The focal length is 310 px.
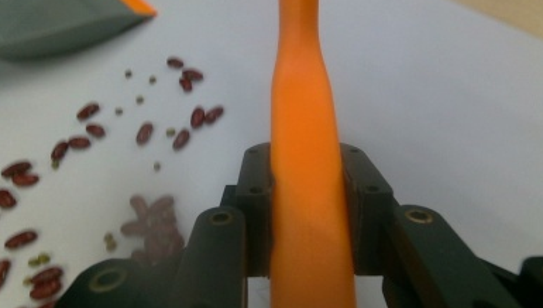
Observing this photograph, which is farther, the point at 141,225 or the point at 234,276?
the point at 141,225

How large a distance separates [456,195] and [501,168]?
3.1 centimetres

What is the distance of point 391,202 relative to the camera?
7.4 centimetres

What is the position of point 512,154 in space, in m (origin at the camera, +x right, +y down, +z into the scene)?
(0.135, 0.000, 0.169)

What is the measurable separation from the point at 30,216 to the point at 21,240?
1.5cm

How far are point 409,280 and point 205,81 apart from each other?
0.195 meters

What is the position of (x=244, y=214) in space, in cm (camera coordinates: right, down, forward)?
(-0.7, 1.5, 7.6)

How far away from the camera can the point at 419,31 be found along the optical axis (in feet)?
0.734

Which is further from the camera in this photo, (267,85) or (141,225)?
(267,85)

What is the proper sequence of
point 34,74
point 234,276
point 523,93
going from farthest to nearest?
point 34,74
point 523,93
point 234,276

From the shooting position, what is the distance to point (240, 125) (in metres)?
0.200

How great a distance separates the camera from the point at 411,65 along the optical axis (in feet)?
0.685

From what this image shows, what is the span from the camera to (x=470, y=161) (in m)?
0.170

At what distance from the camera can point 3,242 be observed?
0.580 feet

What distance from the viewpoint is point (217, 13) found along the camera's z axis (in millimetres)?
261

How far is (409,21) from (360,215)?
210mm

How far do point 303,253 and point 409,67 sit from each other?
181 millimetres

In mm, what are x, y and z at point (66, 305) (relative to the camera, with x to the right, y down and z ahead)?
(-34, 25, 52)

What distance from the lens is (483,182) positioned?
0.535 feet

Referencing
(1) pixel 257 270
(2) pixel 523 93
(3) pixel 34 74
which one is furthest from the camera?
(3) pixel 34 74

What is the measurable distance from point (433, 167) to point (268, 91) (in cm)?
11.4

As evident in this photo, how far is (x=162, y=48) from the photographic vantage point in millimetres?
246
